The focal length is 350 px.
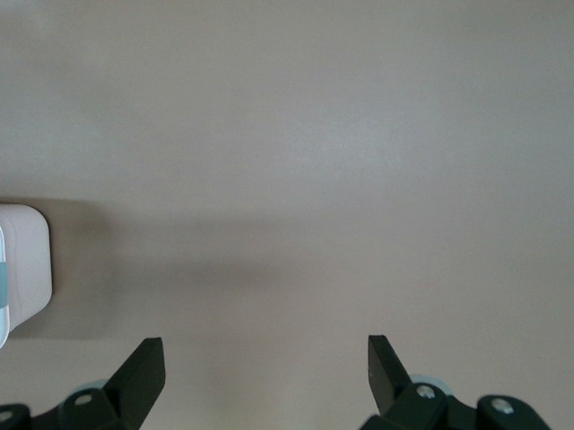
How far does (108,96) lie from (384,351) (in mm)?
623

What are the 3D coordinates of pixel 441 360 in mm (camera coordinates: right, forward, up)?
(280, 632, -265)

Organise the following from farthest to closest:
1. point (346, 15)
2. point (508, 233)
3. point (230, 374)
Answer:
point (230, 374)
point (508, 233)
point (346, 15)

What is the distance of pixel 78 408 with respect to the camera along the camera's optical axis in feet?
0.328

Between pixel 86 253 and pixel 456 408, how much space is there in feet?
2.176

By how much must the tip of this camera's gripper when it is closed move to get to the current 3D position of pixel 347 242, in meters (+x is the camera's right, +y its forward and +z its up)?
(0.113, 0.446, 0.014)

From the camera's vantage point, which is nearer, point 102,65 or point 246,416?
point 102,65

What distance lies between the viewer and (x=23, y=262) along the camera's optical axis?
526 mm

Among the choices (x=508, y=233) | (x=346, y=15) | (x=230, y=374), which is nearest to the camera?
(x=346, y=15)

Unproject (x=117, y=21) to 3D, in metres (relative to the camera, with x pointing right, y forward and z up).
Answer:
(-0.286, 0.571, 0.325)

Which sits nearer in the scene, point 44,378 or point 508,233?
point 508,233

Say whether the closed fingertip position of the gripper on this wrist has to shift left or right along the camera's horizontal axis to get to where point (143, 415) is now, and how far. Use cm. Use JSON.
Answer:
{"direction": "left", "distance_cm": 4.6}

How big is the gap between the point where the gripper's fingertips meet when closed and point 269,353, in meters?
0.512

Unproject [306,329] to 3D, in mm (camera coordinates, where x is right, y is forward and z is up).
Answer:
(31, 630, -205)

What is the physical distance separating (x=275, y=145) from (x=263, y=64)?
13.5 centimetres

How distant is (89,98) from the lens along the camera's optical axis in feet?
1.926

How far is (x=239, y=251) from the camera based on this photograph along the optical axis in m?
0.615

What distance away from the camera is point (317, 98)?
582 millimetres

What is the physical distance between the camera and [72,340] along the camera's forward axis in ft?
2.097

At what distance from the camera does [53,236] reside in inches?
24.24

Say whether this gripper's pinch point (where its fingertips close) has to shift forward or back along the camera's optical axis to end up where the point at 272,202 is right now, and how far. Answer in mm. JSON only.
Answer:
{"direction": "forward", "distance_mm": 440}

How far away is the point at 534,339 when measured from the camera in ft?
2.047

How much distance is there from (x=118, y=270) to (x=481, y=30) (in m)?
0.743

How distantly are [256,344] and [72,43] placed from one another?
61.1 cm

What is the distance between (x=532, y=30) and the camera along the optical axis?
1.843 ft

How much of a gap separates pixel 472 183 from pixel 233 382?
56.0 cm

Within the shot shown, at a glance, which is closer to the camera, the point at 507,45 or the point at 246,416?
the point at 507,45
